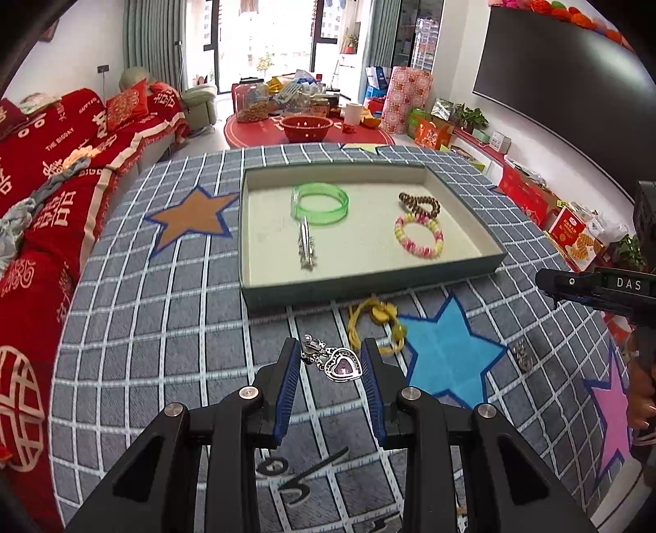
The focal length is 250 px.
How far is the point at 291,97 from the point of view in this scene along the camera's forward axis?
1004mm

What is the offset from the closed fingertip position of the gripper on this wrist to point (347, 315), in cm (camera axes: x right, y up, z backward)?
(1.5, 0.5, -8.5)

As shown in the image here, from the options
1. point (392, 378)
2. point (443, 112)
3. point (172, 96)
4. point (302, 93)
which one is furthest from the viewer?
point (443, 112)

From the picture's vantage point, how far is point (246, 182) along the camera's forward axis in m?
0.305

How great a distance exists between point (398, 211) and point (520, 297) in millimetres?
196

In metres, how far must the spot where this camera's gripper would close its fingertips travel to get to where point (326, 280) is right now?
0.073

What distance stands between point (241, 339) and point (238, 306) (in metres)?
0.033

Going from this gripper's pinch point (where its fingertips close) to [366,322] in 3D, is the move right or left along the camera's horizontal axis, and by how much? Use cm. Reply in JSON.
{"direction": "right", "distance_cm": 3.1}

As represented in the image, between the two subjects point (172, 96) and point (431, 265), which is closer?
point (431, 265)

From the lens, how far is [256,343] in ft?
0.626

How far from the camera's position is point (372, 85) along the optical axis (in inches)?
92.95

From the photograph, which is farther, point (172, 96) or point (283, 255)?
point (172, 96)

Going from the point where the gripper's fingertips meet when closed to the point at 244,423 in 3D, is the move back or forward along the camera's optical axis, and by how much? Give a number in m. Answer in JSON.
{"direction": "back", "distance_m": 0.070}

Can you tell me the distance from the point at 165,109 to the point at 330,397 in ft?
7.101

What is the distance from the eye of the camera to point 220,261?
243 mm

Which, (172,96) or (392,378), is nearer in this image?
(392,378)

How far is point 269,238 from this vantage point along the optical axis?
26.6cm

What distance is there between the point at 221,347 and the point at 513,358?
10.67 inches

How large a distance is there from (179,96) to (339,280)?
240.7 centimetres

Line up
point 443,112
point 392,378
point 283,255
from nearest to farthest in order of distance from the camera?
point 392,378
point 283,255
point 443,112

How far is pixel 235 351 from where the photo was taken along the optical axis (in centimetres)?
18.4

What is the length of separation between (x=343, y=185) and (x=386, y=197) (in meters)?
0.064

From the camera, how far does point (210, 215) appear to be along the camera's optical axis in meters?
0.290

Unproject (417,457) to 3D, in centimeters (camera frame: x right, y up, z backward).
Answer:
(2.1, -4.3, -4.8)

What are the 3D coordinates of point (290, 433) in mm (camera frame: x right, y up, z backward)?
(-28, -105, -149)

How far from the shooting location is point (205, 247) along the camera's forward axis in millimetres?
254

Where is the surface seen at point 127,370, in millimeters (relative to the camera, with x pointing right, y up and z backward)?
(-176, -78, -156)
